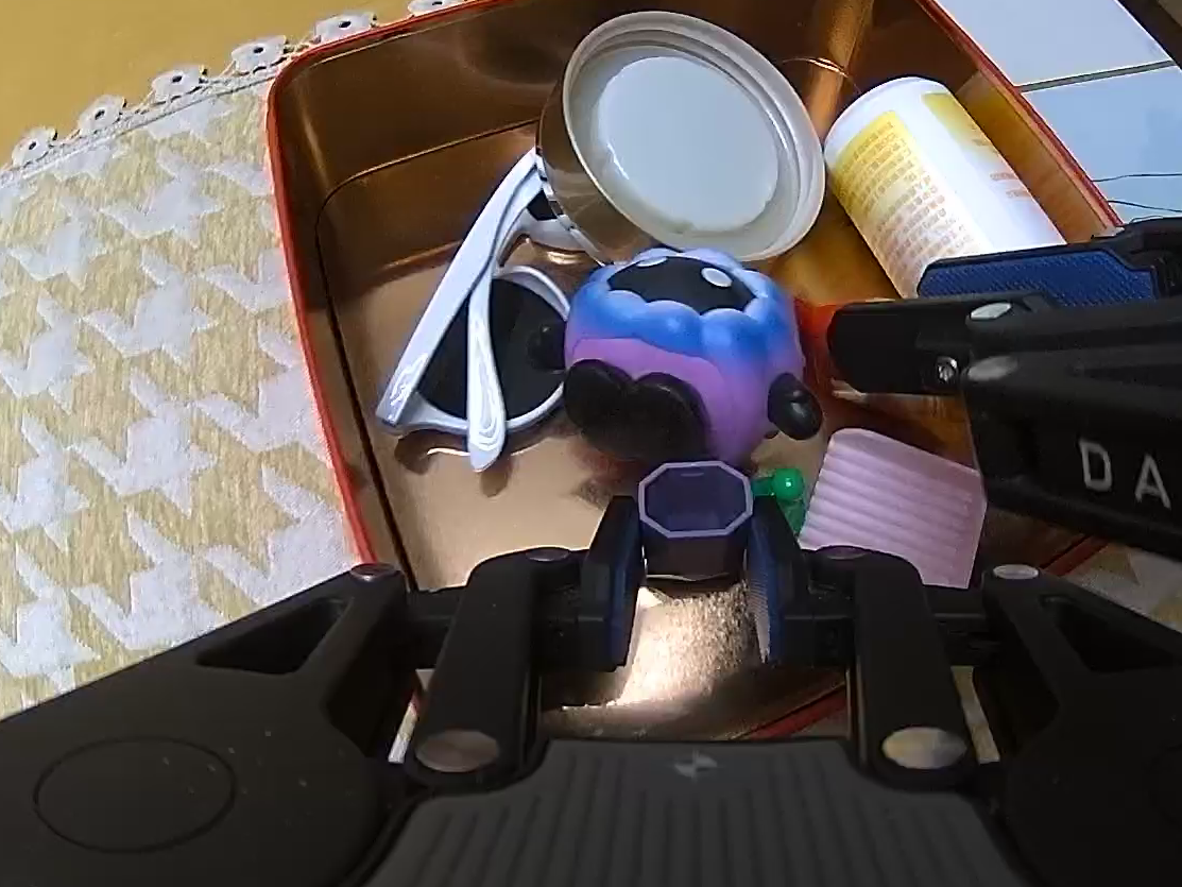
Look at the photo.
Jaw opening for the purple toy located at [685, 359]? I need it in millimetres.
48 mm

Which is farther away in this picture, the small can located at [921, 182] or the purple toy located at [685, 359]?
The small can

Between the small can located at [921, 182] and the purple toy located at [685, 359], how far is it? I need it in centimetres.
8.4 cm

